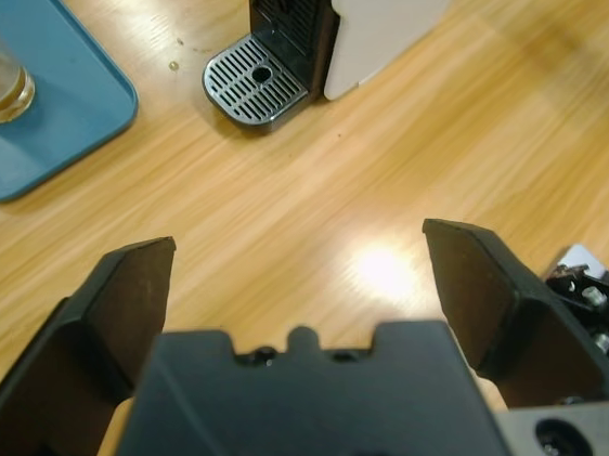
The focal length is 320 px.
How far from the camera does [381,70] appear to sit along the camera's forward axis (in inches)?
14.52

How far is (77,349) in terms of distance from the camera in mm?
71

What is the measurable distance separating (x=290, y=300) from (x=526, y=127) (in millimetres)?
323

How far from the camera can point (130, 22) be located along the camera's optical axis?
1.137ft

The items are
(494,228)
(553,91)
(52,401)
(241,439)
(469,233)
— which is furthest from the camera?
(553,91)

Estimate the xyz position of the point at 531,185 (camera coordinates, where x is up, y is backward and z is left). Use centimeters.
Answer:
(4.4, -35.0, -23.9)

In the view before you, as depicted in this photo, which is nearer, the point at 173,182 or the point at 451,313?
the point at 451,313

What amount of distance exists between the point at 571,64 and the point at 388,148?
0.898 feet

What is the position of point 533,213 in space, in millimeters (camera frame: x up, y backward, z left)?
(14, -340, -236)

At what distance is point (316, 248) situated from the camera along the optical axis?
30.0 centimetres

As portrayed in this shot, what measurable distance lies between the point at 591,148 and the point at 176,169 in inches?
17.73

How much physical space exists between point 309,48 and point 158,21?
0.184 metres

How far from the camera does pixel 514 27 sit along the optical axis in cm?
41.4

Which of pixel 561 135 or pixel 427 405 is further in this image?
pixel 561 135

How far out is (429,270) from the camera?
1.010ft

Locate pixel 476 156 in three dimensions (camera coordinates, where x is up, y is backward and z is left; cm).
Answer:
(7.4, -35.2, -18.0)

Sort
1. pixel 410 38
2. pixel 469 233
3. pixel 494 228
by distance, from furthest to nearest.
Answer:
pixel 410 38 > pixel 494 228 > pixel 469 233

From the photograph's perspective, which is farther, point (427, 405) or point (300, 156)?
point (300, 156)

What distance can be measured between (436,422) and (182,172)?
1.000 ft

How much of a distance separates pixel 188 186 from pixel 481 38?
37.7 centimetres

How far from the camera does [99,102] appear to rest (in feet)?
1.027

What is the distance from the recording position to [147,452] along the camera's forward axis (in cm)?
4.0

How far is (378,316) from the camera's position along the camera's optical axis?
28.9cm
